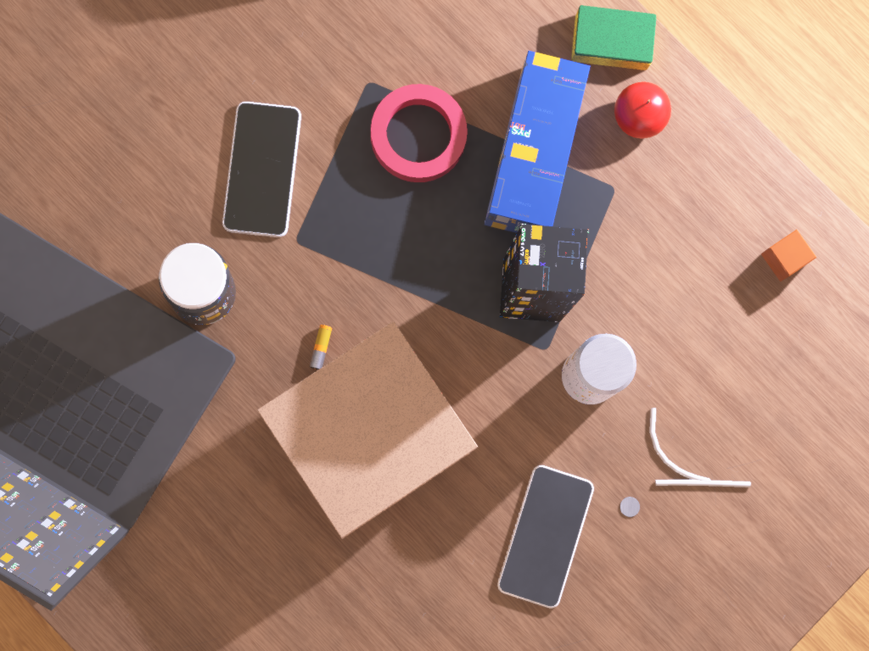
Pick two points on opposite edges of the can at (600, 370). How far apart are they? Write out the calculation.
Physical span: about 6.3 cm
Endpoints: (579, 347), (619, 391)
Span in pixels = sqrt((619 - 579)^2 + (391 - 347)^2) = 59 px
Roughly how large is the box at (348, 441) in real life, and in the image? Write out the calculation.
Physical span: about 17.5 cm
Endpoints: (299, 474), (435, 384)
Span in pixels = sqrt((435 - 299)^2 + (474 - 384)^2) = 163 px
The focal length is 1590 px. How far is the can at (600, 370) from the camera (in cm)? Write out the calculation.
Depth = focal length * physical span / span in pixels = 1590 * 6.3 / 59 = 169.8 cm
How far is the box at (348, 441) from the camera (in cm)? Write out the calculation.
Depth = focal length * physical span / span in pixels = 1590 * 17.5 / 163 = 170.7 cm
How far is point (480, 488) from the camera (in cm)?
179.7
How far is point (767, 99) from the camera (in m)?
2.78
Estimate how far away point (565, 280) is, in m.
1.63
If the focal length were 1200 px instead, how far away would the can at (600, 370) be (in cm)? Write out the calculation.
Depth = focal length * physical span / span in pixels = 1200 * 6.3 / 59 = 128.1 cm
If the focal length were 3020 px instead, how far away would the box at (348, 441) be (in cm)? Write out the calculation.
Depth = focal length * physical span / span in pixels = 3020 * 17.5 / 163 = 324.2 cm
